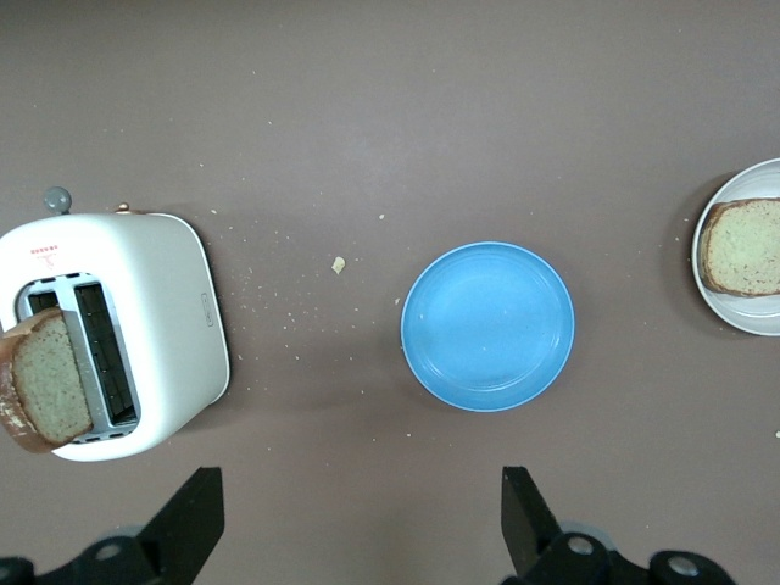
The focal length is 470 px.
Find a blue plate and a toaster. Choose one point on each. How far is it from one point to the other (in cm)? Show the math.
Blue plate: at (489, 311), depth ~ 55.3 cm
Toaster: at (126, 273), depth ~ 39.9 cm
Difference in the image plane ~ 34.1 cm
Depth difference = 55.3 - 39.9 = 15.4 cm
Straight-line distance = sqrt(difference in the image plane**2 + depth difference**2) = sqrt(34.1**2 + 15.4**2) = 37.4 cm
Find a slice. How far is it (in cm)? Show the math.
Position in the image: (44, 413)
Edges: (19, 324), (53, 447)
Size in the image = sqrt((53 - 19)**2 + (447 - 324)**2) = 128 px
True size ~ 10.1 cm
Depth = focal length * true size / size in the image = 470 * 10.1 / 128 = 37.1 cm
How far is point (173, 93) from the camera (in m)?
0.53
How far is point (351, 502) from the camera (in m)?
0.60
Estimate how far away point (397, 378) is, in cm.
57.3
